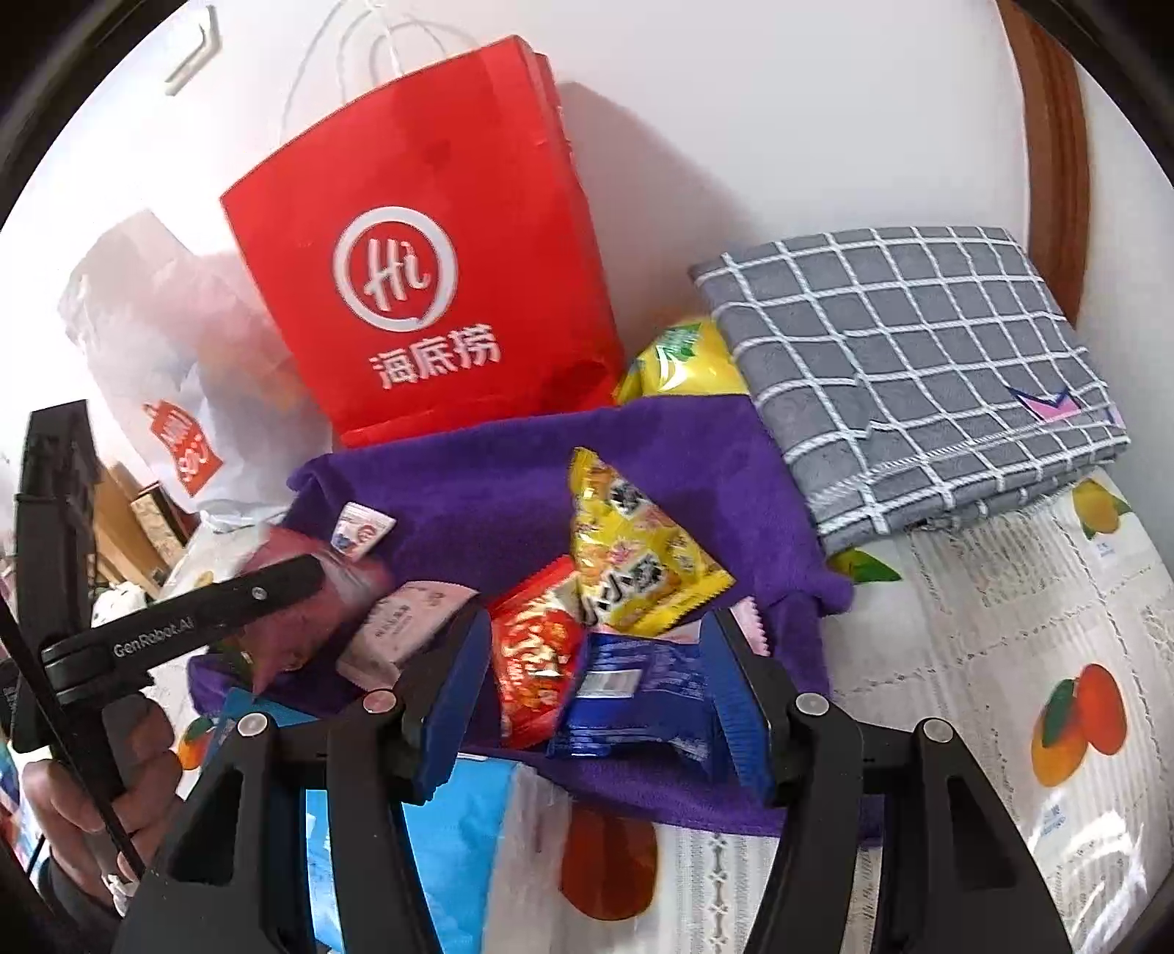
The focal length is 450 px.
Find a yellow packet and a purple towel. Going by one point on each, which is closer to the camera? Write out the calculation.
Yellow packet: pixel (642, 571), depth: about 19.2 cm
Purple towel: pixel (478, 501), depth: about 29.0 cm
Compare the depths: 19.2 < 29.0
Closer to the camera: yellow packet
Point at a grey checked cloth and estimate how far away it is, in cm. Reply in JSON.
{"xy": [919, 376], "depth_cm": 22.7}
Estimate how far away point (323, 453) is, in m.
0.343
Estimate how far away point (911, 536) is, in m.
0.196
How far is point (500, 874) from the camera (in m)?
0.091
